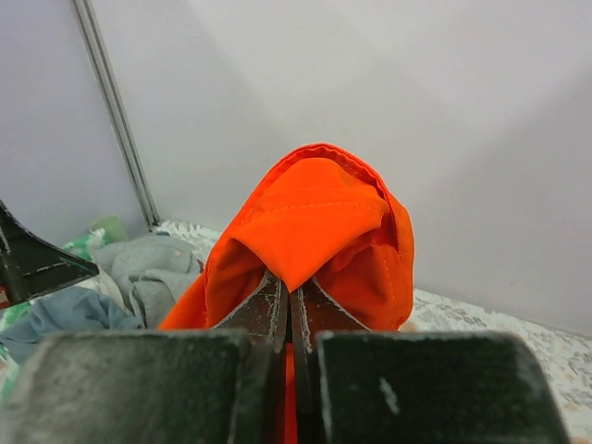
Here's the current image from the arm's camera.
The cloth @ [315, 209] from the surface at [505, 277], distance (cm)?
About 79.0 centimeters
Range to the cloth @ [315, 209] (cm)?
About 12.0 centimeters
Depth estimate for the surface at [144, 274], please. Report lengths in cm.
About 67.1 centimeters
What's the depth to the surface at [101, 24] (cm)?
About 79.6 centimeters
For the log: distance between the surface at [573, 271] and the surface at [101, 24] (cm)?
About 111.2 centimeters
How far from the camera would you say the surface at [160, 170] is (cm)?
About 100.2 centimeters
